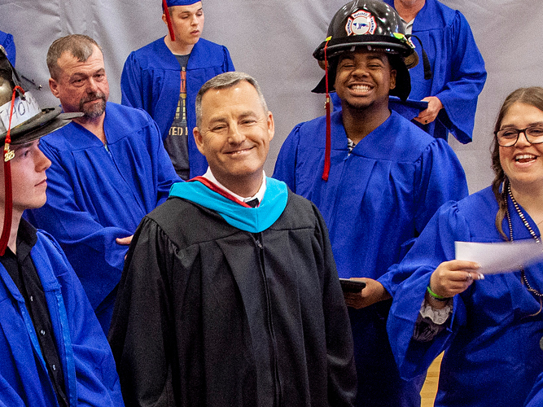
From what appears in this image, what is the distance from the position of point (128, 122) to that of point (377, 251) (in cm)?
115

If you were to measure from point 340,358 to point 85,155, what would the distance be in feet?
4.66

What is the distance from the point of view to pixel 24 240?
88.1 inches

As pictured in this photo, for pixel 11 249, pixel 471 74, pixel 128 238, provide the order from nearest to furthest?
pixel 11 249 < pixel 128 238 < pixel 471 74

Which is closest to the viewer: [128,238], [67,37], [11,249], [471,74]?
[11,249]

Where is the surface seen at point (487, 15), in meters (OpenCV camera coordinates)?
(1.33, -1.17, 6.03)

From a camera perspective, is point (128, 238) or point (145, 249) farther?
point (128, 238)

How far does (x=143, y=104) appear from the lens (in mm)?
5295

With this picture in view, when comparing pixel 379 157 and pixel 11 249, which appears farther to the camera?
pixel 379 157

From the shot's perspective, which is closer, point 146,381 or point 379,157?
point 146,381

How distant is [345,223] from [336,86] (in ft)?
1.61

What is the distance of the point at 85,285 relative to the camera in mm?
3247

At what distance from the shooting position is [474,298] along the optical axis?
2580 mm

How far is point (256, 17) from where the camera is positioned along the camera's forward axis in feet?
19.9

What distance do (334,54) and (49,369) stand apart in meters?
1.69

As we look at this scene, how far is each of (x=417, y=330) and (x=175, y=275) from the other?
0.68 metres

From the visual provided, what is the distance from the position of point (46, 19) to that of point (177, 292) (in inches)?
155

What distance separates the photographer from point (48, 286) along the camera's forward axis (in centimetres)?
223

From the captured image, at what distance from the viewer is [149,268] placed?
235 centimetres

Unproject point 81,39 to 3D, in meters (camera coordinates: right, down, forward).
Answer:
(-0.79, -0.68, 3.82)

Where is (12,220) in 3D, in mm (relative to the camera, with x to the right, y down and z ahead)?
(-614, 40, 2170)

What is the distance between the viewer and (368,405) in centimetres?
302

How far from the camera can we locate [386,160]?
10.8 ft
